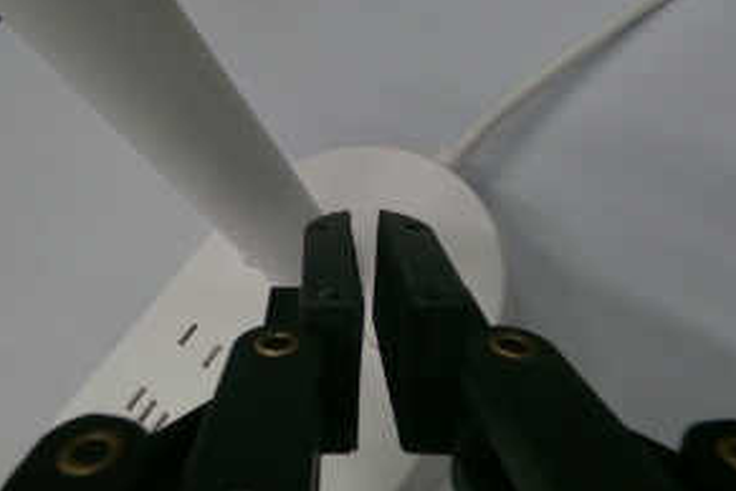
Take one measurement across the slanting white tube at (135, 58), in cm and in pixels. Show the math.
Real size ≈ 2.0 cm
Edges: (92, 103), (180, 13)
Apparent size = √((180 - 92)² + (103 - 13)²) = 126 px
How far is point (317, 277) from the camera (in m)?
0.08
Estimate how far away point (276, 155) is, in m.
0.11
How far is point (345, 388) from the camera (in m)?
0.07
